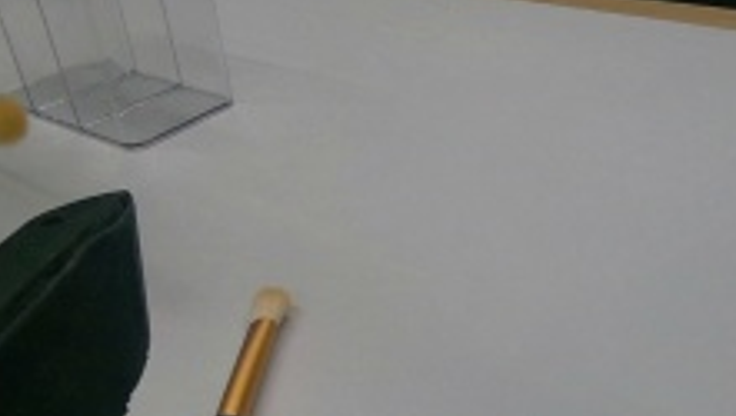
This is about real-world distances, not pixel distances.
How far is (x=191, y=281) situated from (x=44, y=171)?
11.6 centimetres

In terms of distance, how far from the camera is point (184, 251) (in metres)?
0.244

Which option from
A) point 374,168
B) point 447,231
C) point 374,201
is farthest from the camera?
point 374,168

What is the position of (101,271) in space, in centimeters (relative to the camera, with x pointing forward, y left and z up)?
(7.8, 2.8, -0.7)

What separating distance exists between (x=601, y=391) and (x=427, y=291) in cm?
5.9

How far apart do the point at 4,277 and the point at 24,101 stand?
1.059 ft

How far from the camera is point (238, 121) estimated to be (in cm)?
33.2

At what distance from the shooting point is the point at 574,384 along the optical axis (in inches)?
6.99

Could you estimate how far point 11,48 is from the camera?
338mm

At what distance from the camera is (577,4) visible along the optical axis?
1.592 ft

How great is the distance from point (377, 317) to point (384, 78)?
0.600 ft

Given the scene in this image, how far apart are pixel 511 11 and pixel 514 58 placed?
0.078m

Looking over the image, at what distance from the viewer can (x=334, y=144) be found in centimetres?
30.2

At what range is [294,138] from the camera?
0.311m

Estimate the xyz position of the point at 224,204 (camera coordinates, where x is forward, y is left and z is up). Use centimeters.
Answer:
(26.9, 5.2, 0.1)

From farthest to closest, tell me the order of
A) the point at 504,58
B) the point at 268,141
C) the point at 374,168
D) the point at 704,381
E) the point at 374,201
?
the point at 504,58 > the point at 268,141 > the point at 374,168 > the point at 374,201 > the point at 704,381

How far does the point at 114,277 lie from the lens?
8.1 cm

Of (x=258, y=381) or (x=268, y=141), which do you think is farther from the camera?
(x=268, y=141)

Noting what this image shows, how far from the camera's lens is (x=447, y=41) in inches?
15.69

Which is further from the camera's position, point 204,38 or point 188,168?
point 204,38

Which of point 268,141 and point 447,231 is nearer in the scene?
point 447,231

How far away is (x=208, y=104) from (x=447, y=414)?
0.210 m

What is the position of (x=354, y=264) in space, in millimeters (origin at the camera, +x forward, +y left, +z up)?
(229, 4, -18)
